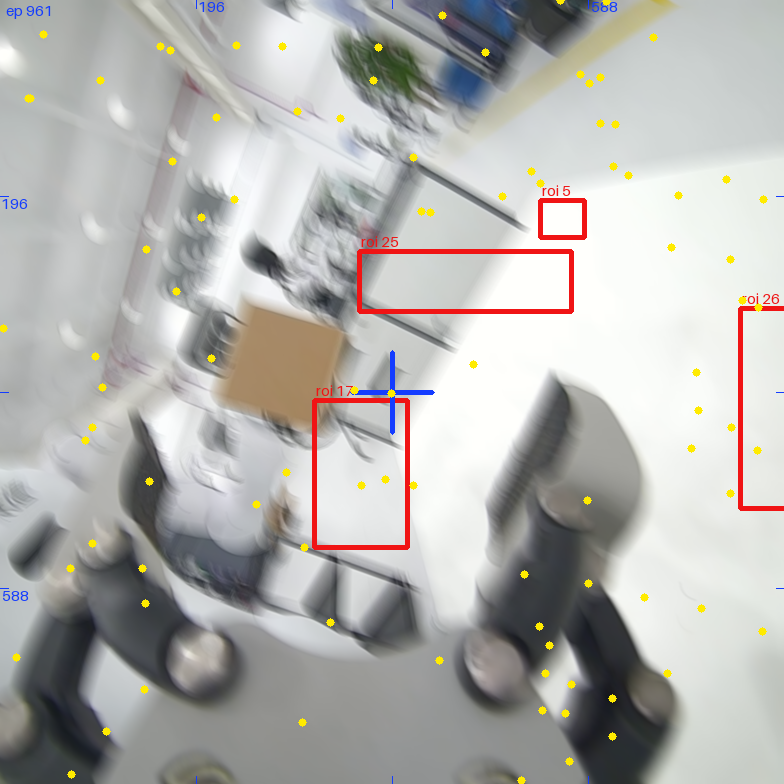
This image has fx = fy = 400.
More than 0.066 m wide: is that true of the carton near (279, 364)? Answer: Yes
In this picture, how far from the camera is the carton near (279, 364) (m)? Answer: 0.29 m
